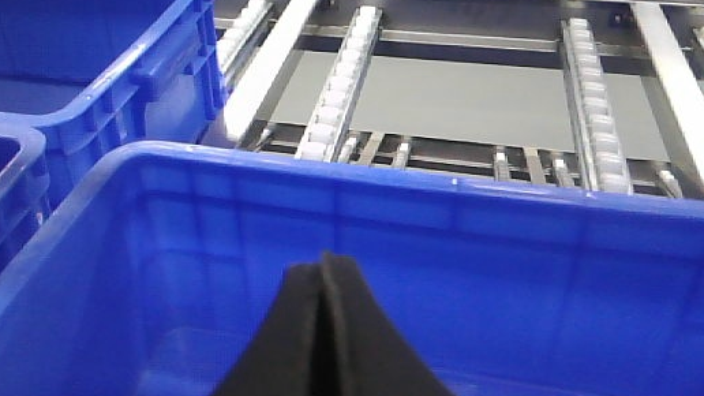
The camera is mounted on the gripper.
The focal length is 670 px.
> After a 20 centimetres push forward along its pointing axis, is the end effector still shy of the bare blue crate located at 422,210? Write 1 for yes and 0 for no.
1
> hmm, the bare blue crate located at 422,210... left of my hand or right? Use a full sentence.
The side of the gripper that the bare blue crate located at 422,210 is on is the right.
